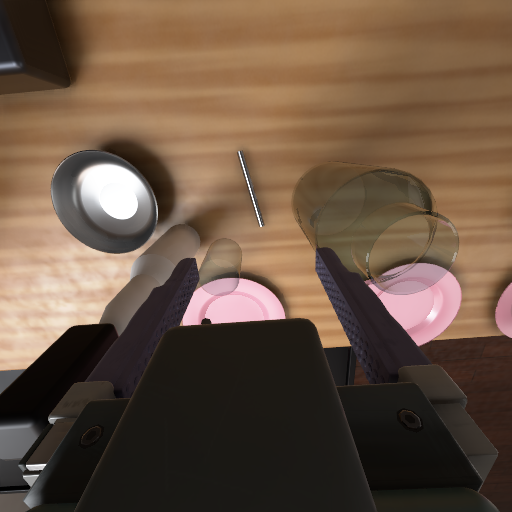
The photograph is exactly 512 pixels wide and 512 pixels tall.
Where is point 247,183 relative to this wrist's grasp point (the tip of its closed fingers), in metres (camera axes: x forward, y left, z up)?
(0.210, 0.013, 0.118)

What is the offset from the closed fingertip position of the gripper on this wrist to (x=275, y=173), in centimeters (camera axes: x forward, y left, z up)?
(21.3, -3.0, 13.4)

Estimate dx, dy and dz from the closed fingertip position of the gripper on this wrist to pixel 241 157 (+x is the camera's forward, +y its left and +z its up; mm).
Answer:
(195, 22, 152)

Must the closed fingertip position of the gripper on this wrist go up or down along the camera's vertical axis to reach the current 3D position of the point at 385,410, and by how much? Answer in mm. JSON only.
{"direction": "down", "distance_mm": 28}

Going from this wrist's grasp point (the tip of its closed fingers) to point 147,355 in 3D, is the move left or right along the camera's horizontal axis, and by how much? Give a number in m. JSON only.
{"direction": "left", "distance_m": 0.041}

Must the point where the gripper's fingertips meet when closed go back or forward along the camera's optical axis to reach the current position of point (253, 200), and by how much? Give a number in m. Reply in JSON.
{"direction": "forward", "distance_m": 0.220}

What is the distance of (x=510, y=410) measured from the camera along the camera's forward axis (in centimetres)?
196.8

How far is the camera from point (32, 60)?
0.884 feet

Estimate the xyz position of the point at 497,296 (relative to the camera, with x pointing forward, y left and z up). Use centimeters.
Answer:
(47.5, -46.8, -7.9)

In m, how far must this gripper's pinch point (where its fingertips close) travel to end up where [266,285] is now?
0.297

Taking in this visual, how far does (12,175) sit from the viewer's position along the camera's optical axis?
38.0 centimetres

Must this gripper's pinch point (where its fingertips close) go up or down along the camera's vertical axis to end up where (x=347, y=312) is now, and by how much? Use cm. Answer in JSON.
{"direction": "down", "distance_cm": 1.9}

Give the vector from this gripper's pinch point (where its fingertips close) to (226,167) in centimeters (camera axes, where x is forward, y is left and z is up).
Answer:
(20.9, 4.6, 14.2)

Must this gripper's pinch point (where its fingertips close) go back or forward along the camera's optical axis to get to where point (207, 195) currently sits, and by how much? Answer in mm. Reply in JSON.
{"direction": "forward", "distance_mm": 226}

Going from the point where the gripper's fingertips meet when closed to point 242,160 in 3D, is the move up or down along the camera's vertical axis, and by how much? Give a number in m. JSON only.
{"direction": "up", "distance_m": 0.148}

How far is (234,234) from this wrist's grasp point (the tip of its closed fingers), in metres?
0.258

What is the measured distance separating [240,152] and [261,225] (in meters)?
0.116

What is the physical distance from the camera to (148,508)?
0.024 meters
